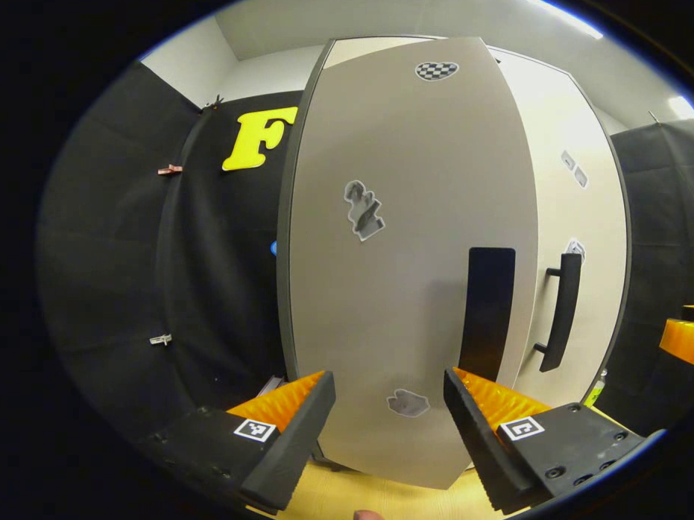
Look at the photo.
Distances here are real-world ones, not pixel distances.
Operator: What's the straight distance from pixel (270, 235) over to pixel (235, 135)?
Robot: 51.8 centimeters
Operator: Tell me the distance between the camera and pixel (333, 429).
Robot: 28.9 centimeters
Operator: Who's closer to the camera, pixel (379, 241) or pixel (268, 310)?
Robot: Pixel (379, 241)
Operator: I'm wondering how far pixel (379, 241) is from pixel (268, 310).
Robot: 68.1 centimeters
Operator: What is the depth value of pixel (235, 135)?
Robot: 77.5 centimeters
Operator: Which is closest to the camera between pixel (270, 235) and pixel (301, 226)?
Robot: Pixel (301, 226)
Operator: Would you say pixel (298, 333) lies more than 40 centimeters from where the camera is? Answer yes or no.
Robot: No
